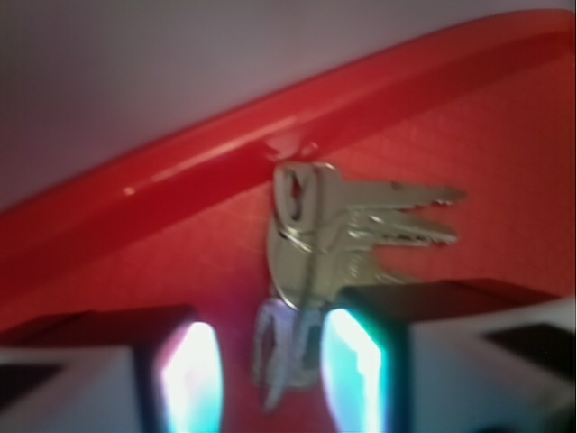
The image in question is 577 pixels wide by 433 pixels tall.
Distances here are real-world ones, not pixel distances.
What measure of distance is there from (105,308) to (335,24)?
11.7 cm

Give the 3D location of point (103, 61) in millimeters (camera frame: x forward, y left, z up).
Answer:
(91, 55, 51)

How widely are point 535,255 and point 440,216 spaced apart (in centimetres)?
3.9

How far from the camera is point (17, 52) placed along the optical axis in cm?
8.9

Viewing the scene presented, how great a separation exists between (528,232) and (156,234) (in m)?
0.121

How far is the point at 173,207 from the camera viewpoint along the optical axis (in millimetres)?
84

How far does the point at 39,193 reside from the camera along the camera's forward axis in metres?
0.081

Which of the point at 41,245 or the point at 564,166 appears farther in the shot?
the point at 564,166

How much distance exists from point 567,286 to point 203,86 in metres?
0.142

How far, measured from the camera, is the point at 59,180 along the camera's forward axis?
0.083m

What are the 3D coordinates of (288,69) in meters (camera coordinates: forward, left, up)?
(0.096, -0.005, 0.050)

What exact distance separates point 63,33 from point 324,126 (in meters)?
0.093

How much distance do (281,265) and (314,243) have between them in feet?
0.036

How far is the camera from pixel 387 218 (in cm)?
8.8

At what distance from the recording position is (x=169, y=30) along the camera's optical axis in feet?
0.310

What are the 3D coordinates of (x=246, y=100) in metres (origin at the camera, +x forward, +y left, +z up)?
(0.093, 0.009, 0.038)

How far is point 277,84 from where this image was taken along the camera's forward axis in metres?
0.095

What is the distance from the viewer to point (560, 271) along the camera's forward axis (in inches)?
3.70

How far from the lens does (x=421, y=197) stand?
0.297 feet

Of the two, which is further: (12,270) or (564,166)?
(564,166)
